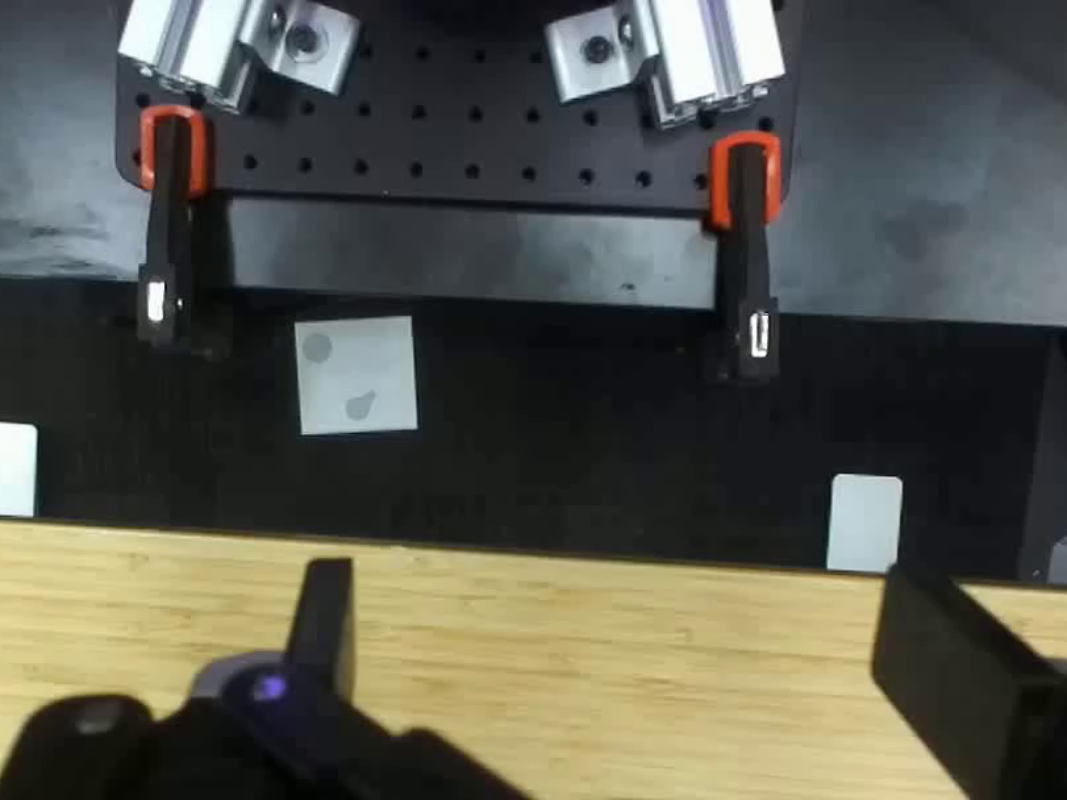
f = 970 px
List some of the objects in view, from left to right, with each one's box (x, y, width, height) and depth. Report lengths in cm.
1. black perforated metal plate: [116, 0, 689, 214], 43.4 cm
2. orange black clamp: [137, 104, 74, 245], 42.8 cm
3. white square paper: [295, 316, 123, 120], 126.8 cm
4. orange black clamp: [708, 130, 75, 253], 42.3 cm
5. white rectangular card: [826, 474, 77, 98], 126.3 cm

